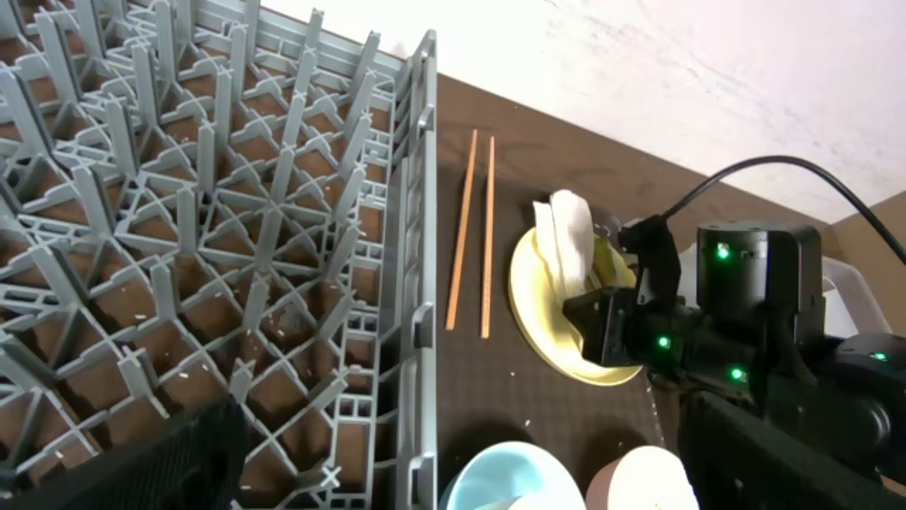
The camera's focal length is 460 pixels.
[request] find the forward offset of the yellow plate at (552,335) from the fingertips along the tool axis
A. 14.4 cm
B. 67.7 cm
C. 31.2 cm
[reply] C. 31.2 cm
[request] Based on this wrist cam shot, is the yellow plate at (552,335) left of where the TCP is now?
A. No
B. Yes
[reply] A. No
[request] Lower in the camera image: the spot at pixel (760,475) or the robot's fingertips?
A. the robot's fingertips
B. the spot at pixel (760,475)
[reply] B. the spot at pixel (760,475)
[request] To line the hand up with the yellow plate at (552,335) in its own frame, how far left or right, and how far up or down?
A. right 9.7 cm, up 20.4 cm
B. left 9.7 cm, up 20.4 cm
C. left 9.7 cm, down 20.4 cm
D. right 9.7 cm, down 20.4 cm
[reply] D. right 9.7 cm, down 20.4 cm
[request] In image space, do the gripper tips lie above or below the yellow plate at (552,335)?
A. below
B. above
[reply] A. below
